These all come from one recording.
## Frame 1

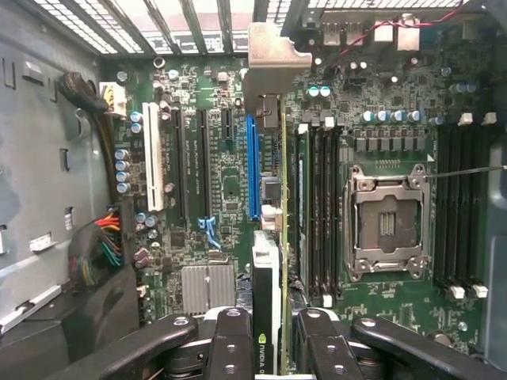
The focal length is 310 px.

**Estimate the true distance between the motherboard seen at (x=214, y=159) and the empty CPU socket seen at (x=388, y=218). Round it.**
Approximately 16 cm.

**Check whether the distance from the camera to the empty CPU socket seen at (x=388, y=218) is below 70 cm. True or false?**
True.

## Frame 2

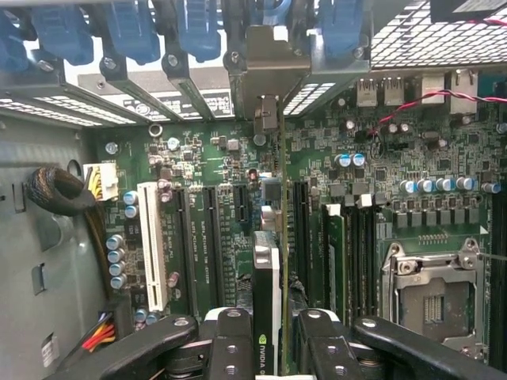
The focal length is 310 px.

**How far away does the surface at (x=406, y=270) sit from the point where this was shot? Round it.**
Roughly 22 cm from the viewpoint.

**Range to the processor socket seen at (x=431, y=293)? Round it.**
The processor socket seen at (x=431, y=293) sits about 22 cm away.

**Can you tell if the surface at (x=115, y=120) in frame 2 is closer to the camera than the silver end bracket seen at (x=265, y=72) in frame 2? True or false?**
False.

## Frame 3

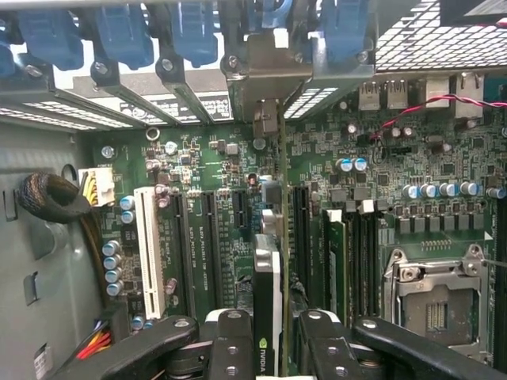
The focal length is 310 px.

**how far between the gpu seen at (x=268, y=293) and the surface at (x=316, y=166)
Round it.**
Best guess: 11 cm.

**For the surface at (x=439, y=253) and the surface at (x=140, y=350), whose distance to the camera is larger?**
Farther: the surface at (x=439, y=253)

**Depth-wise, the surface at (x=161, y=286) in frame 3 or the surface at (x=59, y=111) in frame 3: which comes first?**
That would be the surface at (x=59, y=111) in frame 3.

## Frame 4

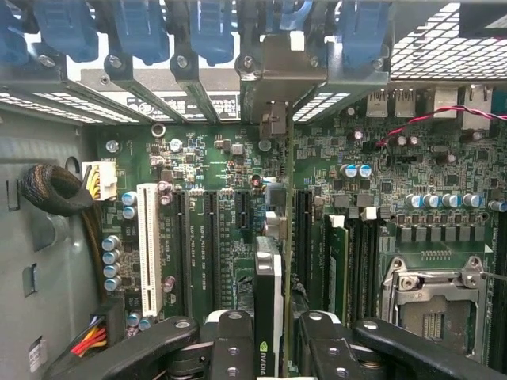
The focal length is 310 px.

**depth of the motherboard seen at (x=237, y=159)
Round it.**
21 cm or so.

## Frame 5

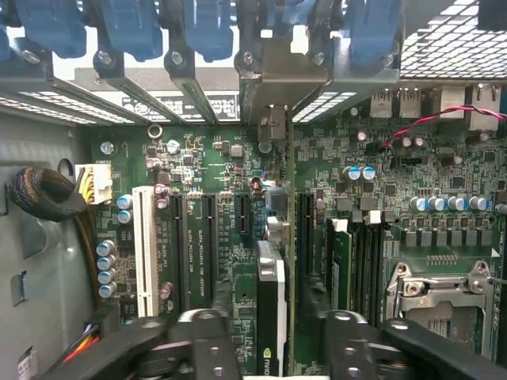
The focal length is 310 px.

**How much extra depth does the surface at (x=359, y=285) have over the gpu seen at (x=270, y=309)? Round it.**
By about 7 cm.

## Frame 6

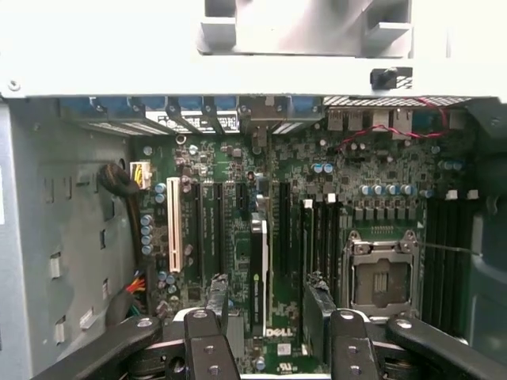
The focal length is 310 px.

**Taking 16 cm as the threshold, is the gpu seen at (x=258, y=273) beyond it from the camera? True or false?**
True.

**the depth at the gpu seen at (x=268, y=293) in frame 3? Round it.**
The camera is 13 cm from the gpu seen at (x=268, y=293) in frame 3.

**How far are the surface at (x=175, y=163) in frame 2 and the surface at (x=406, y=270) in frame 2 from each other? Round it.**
Straight line: 18 cm.

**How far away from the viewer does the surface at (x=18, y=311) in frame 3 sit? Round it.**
About 14 cm.

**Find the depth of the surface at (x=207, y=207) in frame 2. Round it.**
Roughly 21 cm.

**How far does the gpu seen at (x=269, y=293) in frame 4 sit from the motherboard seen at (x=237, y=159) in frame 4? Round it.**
Around 10 cm.

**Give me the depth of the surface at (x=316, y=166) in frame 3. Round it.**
Looks like 21 cm.

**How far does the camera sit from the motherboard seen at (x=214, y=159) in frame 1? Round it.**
Roughly 26 cm.

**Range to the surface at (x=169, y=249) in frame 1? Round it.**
The depth is 27 cm.

